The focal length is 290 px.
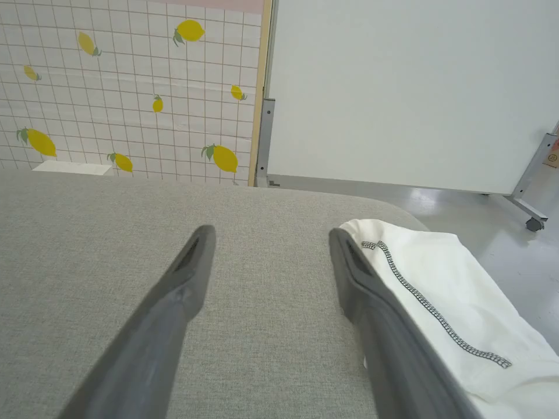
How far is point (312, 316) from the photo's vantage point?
0.263m

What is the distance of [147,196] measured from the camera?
386 millimetres

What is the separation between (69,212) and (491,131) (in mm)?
1398

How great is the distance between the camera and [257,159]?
3.274 ft

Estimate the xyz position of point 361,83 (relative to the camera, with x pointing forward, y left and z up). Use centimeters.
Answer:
(101.3, -28.5, 43.8)

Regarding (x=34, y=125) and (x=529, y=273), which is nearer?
(x=34, y=125)

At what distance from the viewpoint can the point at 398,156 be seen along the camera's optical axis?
46.40 inches

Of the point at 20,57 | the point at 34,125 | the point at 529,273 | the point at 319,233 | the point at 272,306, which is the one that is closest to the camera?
the point at 272,306

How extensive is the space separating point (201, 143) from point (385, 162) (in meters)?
0.730

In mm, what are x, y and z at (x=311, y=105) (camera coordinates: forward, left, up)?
(1037, -115, 372)

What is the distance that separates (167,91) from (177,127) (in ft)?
0.355

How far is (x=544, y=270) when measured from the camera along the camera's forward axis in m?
1.017

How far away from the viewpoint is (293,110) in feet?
3.418

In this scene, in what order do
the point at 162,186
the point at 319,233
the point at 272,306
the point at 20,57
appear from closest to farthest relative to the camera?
the point at 272,306, the point at 319,233, the point at 162,186, the point at 20,57

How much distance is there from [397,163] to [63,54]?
1193mm

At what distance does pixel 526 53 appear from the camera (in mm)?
1006

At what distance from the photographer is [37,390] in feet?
0.569

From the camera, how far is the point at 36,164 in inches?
35.75

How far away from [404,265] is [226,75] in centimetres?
72.8

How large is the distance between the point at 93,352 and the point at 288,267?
0.619 ft

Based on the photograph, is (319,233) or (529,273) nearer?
(319,233)

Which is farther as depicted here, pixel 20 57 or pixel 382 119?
pixel 382 119

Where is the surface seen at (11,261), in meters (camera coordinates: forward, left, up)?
(0.251, 0.256, -0.050)
